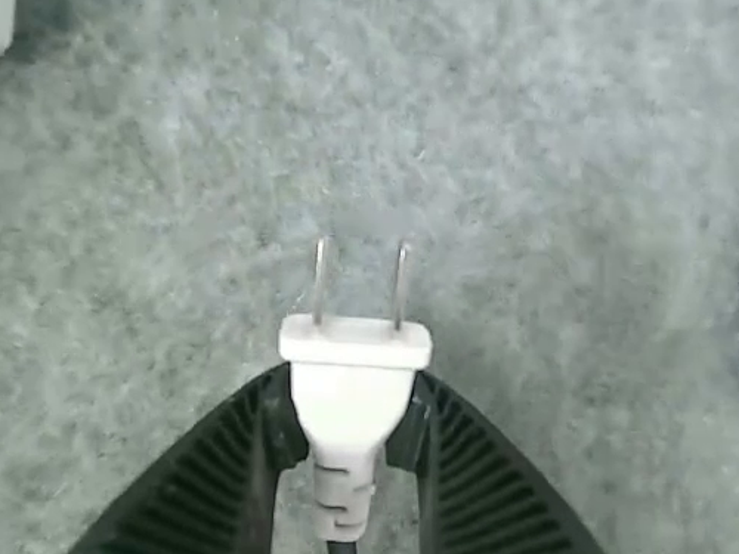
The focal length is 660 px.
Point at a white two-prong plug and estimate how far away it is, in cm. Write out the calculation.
Position in the image: (355, 362)
Edges: (292, 399), (414, 374)
Size in the image = sqrt((414 - 292)**2 + (399 - 374)**2) = 125 px
Physical size ~ 2.1 cm
Distance = focal length * physical size / size in the image = 660 * 2.1 / 125 = 11.1 cm
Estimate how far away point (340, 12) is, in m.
0.164
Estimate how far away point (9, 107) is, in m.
0.147
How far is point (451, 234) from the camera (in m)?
0.170
